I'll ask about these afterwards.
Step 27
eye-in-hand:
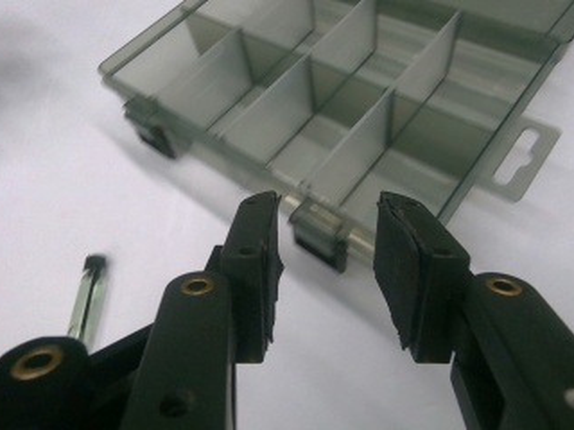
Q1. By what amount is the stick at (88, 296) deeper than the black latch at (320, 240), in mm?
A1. Roughly 29 mm

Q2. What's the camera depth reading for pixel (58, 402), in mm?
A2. Roughly 50 mm

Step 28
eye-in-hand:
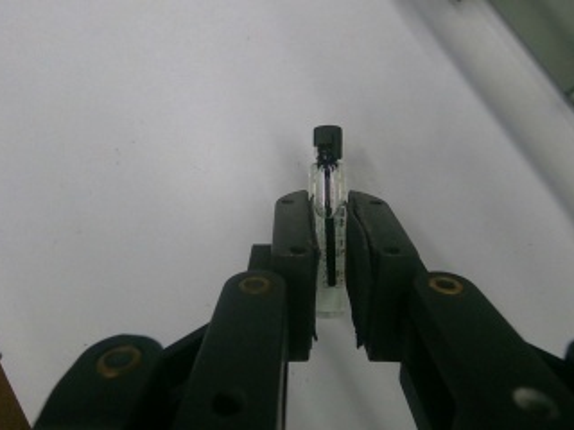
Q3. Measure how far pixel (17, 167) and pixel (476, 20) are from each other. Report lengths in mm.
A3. Roughly 162 mm

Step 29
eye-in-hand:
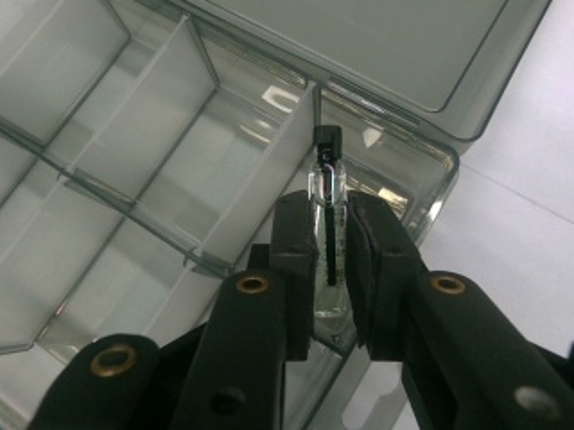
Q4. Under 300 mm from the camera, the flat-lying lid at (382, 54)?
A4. Yes

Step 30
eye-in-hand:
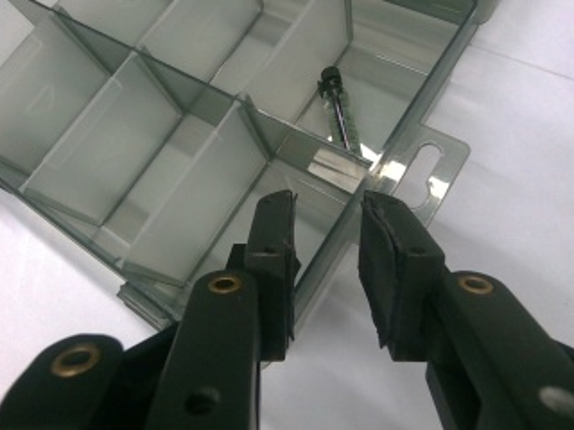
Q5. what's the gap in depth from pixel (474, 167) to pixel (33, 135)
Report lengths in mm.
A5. Roughly 30 mm

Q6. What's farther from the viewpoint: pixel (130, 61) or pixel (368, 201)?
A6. Pixel (130, 61)

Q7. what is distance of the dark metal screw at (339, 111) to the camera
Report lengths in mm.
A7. Roughly 155 mm

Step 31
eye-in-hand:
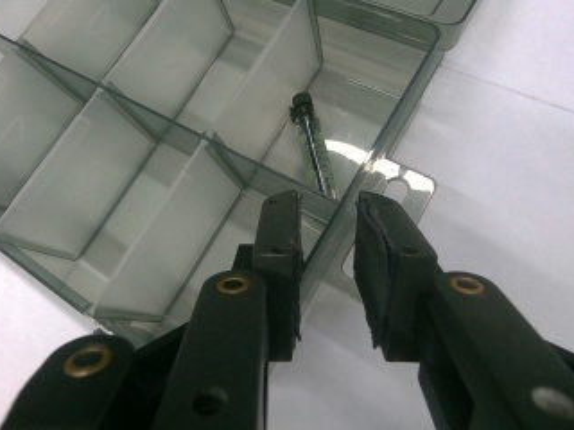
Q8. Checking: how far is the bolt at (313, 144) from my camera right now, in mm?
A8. Roughly 156 mm

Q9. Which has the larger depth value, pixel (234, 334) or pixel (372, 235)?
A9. Pixel (372, 235)

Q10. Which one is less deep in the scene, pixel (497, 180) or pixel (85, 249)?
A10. Pixel (497, 180)

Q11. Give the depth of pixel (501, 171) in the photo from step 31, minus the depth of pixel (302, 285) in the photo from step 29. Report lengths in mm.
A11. 67 mm

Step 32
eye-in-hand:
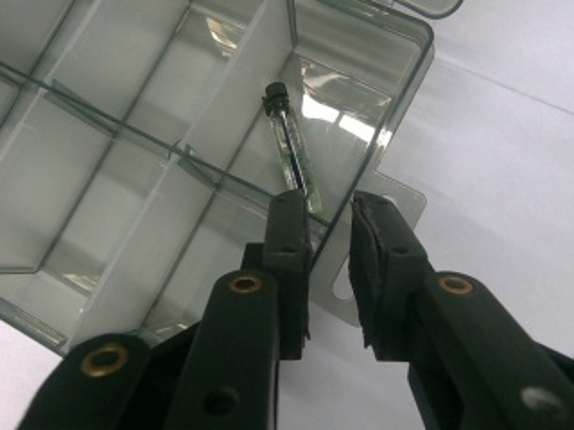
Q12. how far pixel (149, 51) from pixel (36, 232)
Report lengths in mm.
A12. Roughly 81 mm

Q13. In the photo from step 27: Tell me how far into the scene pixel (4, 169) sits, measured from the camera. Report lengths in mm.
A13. Roughly 248 mm

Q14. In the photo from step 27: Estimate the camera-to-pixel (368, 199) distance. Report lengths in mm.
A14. Roughly 192 mm

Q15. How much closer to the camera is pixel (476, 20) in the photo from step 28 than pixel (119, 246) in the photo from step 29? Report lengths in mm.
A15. 28 mm

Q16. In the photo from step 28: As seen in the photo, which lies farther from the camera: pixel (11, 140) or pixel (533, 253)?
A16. Pixel (11, 140)

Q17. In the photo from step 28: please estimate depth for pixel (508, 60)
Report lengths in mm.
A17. Roughly 123 mm

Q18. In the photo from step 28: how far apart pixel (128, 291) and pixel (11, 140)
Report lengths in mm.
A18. Roughly 68 mm

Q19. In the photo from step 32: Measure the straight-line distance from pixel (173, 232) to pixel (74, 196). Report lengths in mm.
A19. Roughly 51 mm

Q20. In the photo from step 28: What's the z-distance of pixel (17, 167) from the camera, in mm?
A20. Roughly 136 mm

